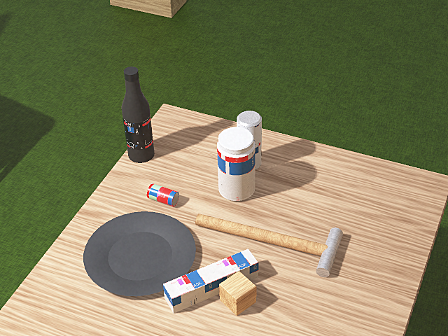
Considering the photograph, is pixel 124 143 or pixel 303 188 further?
pixel 124 143

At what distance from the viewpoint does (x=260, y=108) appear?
2.991 metres

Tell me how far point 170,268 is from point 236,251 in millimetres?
138

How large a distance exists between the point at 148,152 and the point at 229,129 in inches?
9.13

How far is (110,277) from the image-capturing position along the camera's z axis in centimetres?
151.0

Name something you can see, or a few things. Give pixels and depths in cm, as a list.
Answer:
- hammer (281, 240): 155.4 cm
- box (208, 280): 145.5 cm

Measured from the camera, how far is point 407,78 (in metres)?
3.108

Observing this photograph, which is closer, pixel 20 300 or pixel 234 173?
pixel 20 300

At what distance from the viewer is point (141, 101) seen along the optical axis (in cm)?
166.8

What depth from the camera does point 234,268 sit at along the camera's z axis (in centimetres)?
147.4

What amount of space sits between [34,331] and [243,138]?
550mm

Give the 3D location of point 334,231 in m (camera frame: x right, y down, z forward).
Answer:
(0.220, 0.126, 1.562)

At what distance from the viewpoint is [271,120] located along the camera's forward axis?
293.3cm

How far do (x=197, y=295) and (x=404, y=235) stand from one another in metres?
0.443

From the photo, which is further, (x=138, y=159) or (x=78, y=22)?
(x=78, y=22)

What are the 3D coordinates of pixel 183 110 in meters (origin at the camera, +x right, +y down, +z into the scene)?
(-0.099, -0.140, 1.904)

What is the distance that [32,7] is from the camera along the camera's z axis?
3580 millimetres

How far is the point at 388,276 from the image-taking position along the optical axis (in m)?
1.508
